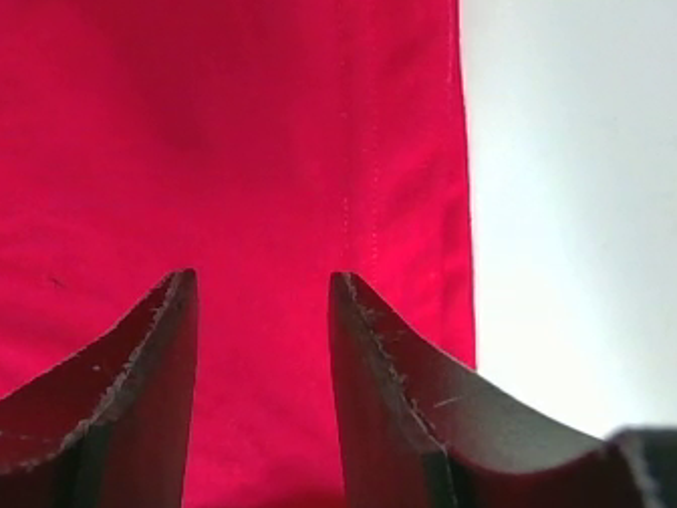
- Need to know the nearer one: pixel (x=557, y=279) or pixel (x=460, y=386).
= pixel (x=460, y=386)
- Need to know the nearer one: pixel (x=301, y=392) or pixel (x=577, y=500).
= pixel (x=577, y=500)
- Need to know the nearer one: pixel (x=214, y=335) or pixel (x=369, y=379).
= pixel (x=369, y=379)
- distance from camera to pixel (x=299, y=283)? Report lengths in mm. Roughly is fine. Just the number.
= 185
